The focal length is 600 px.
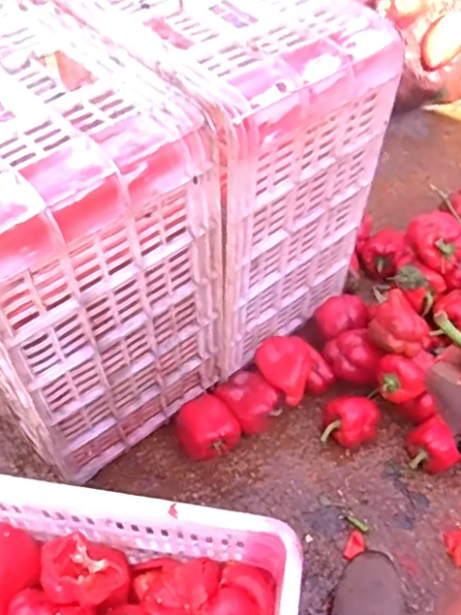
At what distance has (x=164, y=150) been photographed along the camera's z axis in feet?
2.05

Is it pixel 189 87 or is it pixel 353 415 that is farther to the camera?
pixel 353 415

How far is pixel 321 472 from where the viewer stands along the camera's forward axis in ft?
3.06

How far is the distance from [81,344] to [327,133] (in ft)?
1.30

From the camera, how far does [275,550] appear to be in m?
0.59

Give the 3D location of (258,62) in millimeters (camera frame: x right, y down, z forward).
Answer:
(32, -268, 712)

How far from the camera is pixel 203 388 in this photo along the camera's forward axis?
971mm

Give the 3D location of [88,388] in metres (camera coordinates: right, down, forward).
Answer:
(-0.180, 0.106, 0.760)

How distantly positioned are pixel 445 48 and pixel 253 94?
0.96 metres

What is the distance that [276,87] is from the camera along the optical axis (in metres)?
0.68

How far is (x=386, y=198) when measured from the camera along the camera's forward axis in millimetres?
1405

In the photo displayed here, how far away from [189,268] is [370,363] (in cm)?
36.6

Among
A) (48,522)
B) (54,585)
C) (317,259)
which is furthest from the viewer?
(317,259)

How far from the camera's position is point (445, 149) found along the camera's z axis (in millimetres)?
1531

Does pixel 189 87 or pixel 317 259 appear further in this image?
pixel 317 259

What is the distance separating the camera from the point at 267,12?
2.593 ft

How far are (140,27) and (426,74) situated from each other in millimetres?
949

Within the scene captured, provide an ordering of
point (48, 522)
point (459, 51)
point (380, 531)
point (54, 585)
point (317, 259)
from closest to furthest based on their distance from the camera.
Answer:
point (54, 585) → point (48, 522) → point (380, 531) → point (317, 259) → point (459, 51)

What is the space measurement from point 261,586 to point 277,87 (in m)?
0.54

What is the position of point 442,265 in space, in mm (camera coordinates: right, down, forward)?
(359, -67, 1018)

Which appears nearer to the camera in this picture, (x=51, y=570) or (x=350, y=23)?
(x=51, y=570)

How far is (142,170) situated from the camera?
0.61 metres

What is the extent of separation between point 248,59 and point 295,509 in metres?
0.62
